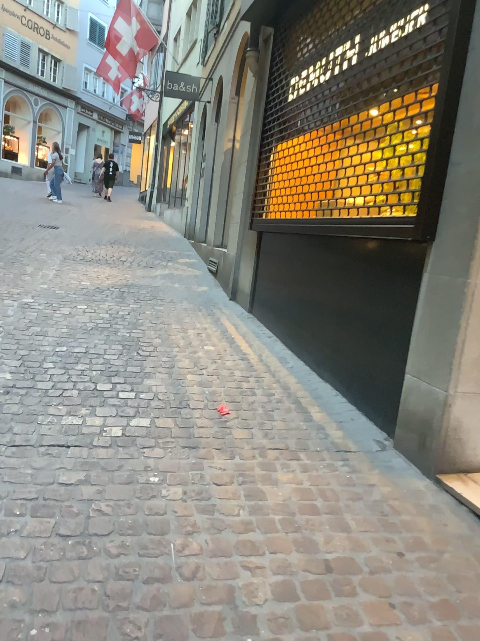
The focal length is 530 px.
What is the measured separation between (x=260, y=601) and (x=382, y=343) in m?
1.66

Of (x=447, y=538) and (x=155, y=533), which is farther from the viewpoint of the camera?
(x=447, y=538)

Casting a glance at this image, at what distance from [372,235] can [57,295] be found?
307cm

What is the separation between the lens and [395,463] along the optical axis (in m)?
2.55

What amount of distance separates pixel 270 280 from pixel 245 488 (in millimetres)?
2787

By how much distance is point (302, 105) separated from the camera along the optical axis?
412 cm

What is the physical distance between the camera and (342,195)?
3.33 metres

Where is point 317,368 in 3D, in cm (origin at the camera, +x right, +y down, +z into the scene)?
(54, 37, 365)

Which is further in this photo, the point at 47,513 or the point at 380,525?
the point at 380,525

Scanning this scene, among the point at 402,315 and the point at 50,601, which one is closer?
the point at 50,601

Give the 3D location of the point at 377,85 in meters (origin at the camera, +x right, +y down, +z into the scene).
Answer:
(0.77, -1.27, 2.98)

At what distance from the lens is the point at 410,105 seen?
2.70 m

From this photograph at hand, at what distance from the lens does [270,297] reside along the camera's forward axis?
4.73 m

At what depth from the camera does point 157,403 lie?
2.89 metres

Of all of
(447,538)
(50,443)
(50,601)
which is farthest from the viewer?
(50,443)

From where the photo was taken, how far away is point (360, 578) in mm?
1721

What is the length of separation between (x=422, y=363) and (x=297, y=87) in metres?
2.73

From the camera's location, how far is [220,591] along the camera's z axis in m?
1.60

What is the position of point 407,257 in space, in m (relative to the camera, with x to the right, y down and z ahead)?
(0.87, -0.29, 2.76)

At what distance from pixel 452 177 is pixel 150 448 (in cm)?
183

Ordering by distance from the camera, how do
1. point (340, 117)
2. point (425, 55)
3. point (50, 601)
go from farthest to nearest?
1. point (340, 117)
2. point (425, 55)
3. point (50, 601)

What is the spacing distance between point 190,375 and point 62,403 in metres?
0.86

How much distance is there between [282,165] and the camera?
4.32 meters
